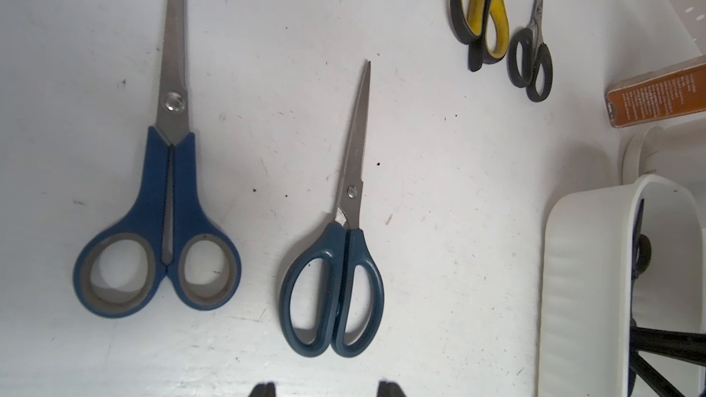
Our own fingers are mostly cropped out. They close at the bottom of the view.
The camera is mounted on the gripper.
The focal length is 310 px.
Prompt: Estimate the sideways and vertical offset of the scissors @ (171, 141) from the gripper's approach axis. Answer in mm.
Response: left by 73 / up by 53

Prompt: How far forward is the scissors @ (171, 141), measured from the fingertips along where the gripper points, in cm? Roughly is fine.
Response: 8

